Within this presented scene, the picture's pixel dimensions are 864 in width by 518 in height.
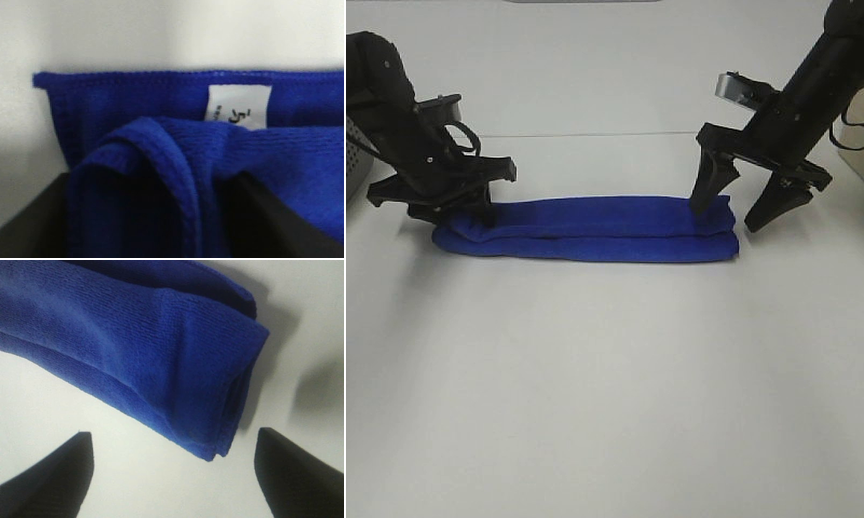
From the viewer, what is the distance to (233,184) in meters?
0.113

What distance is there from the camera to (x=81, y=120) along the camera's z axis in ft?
0.376

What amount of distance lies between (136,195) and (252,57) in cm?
6.9

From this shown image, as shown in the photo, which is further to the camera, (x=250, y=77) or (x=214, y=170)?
(x=250, y=77)

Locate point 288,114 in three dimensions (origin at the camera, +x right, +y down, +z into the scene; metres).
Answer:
(0.043, -0.005, 0.135)

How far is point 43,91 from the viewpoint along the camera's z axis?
0.118 meters

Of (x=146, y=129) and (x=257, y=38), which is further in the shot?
(x=257, y=38)

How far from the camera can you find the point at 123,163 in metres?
0.095

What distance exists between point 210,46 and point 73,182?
6.8 cm

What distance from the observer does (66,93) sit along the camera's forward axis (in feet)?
0.372

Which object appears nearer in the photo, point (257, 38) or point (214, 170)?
point (214, 170)

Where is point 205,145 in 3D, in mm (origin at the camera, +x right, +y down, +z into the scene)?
(10, 5, 108)

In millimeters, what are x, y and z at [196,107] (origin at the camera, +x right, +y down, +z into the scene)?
(8, -7, 124)

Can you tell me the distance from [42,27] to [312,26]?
101 millimetres

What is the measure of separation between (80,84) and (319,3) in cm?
9.7

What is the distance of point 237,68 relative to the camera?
13.5 centimetres

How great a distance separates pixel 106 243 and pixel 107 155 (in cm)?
2.7

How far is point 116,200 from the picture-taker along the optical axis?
0.105 meters

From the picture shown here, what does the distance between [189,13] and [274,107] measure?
0.153 ft

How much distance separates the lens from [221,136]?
4.46 inches

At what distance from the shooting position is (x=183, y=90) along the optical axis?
122 millimetres
